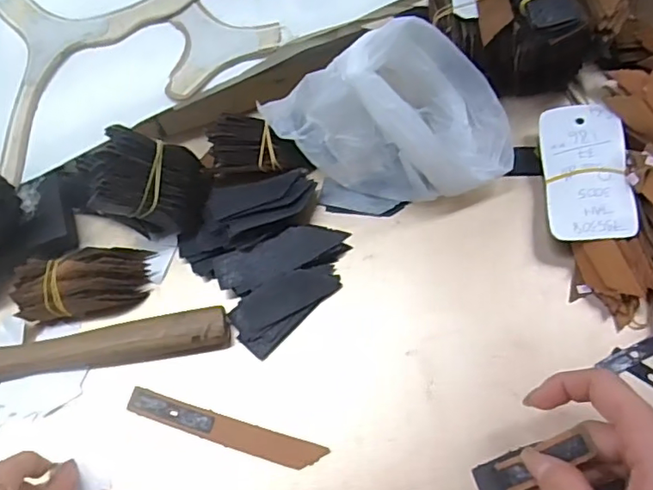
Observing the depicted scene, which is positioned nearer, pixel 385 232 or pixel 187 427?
pixel 187 427

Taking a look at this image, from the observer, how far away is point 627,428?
0.855ft

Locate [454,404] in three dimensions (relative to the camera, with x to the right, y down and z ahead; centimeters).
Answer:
(7.7, 9.6, 34.0)

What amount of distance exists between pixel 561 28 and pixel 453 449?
276 mm

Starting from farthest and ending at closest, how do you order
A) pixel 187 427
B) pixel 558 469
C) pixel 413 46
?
pixel 413 46 → pixel 187 427 → pixel 558 469

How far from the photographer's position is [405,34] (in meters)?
0.38

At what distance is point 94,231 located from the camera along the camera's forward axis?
1.365 feet

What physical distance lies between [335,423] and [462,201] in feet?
0.58

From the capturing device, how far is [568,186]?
0.37 metres

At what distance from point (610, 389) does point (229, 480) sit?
21.3 cm

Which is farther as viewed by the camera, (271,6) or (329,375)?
(271,6)

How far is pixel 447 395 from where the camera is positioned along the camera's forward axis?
0.34 meters

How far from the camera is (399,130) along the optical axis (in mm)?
337

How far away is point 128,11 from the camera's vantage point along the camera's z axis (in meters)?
0.44

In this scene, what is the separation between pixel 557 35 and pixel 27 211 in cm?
38.3

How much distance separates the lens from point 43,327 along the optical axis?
38.1 centimetres

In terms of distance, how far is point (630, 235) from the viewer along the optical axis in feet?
1.15

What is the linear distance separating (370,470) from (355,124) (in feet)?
0.70

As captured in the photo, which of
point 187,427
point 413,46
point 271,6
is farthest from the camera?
point 271,6

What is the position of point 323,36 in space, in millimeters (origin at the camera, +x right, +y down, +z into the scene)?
(-3, -154, 413)

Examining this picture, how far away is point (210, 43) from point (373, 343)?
0.25 metres

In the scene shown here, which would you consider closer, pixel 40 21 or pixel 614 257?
pixel 614 257

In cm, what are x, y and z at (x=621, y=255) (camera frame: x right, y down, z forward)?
(18.4, 0.6, 35.1)
